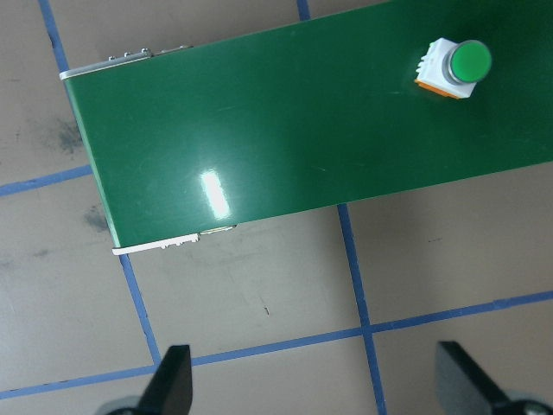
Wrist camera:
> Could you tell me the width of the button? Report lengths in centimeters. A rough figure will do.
Approximately 3 cm
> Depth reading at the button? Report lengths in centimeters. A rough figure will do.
Approximately 29 cm
